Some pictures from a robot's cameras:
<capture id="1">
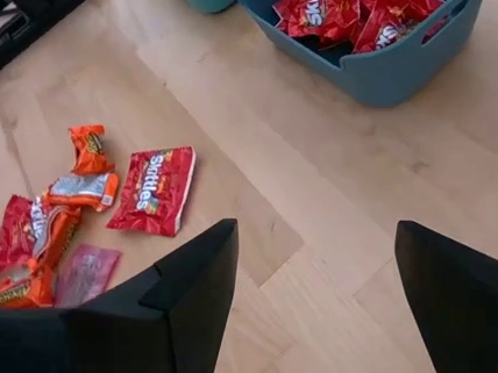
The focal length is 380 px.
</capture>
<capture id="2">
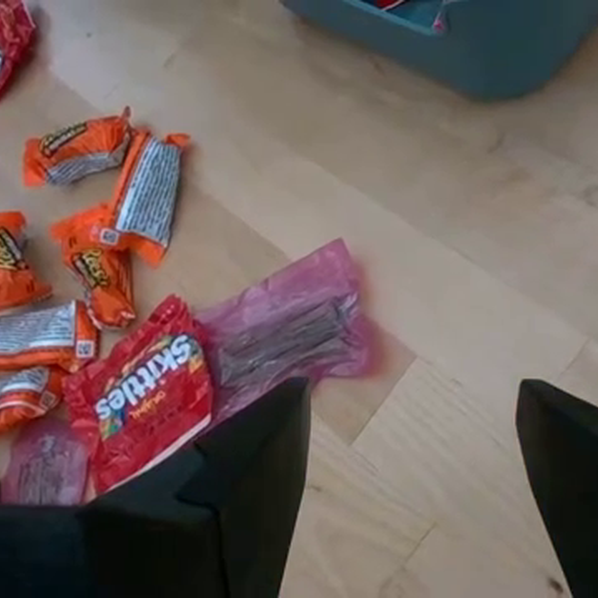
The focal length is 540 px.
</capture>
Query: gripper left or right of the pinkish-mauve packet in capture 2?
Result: Right
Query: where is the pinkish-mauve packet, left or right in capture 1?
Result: Left
